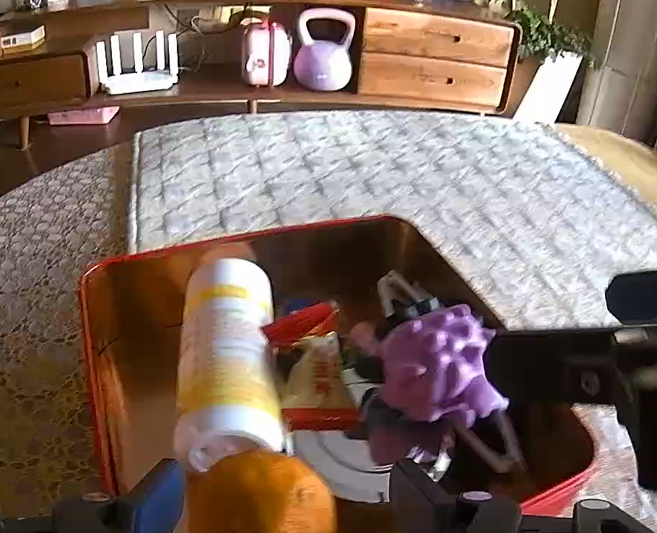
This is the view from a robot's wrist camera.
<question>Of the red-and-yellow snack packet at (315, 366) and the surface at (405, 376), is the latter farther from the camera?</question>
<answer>no</answer>
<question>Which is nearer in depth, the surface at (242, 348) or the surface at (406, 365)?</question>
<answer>the surface at (406, 365)</answer>
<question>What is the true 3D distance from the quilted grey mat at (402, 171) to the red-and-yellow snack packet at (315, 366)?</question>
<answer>approximately 12.4 inches</answer>
